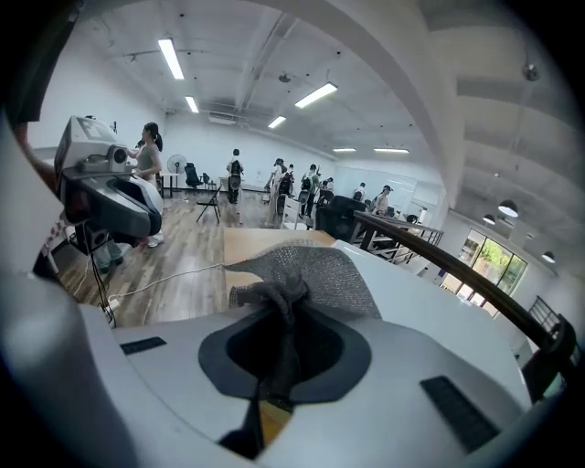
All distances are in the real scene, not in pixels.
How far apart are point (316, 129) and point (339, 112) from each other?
1681 millimetres

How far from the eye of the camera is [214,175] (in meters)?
4.646

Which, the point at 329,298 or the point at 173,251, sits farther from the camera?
the point at 173,251

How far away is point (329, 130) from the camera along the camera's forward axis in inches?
189.57

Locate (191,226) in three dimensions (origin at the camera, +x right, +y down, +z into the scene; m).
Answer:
(-1.884, -0.132, 2.255)

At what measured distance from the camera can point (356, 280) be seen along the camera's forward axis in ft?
0.283

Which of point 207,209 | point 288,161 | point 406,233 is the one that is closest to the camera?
point 406,233

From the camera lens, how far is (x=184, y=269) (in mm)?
1337

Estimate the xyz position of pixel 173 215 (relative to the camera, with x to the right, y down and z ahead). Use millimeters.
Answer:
(-2601, -394, 2466)

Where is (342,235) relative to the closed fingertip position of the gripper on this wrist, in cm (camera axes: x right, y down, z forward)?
(46.1, -3.4, 111.4)

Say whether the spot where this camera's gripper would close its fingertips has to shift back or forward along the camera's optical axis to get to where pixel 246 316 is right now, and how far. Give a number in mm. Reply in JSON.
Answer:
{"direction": "back", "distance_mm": 31}

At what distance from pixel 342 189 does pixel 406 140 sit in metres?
3.242

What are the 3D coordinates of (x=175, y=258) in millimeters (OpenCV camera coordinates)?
(-1475, 316, 1439)

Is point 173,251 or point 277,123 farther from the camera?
point 277,123

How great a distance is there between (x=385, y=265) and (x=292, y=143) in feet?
20.869

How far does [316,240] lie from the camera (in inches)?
38.08

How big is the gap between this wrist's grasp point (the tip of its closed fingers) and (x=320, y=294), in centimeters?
3.4

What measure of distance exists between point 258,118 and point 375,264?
605.8 centimetres

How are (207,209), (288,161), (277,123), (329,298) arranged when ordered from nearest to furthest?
(329,298) < (207,209) < (277,123) < (288,161)

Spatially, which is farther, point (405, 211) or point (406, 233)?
point (405, 211)

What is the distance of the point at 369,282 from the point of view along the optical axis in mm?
197

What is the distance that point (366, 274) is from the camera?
0.705 ft

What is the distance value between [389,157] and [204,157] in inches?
273.28

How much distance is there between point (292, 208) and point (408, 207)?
467.3 cm

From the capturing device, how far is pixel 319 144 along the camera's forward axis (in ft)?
18.727

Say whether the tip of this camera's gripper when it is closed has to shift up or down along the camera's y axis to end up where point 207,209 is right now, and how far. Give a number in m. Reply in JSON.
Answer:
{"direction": "up", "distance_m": 0.652}

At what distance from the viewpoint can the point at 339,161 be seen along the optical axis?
5941mm
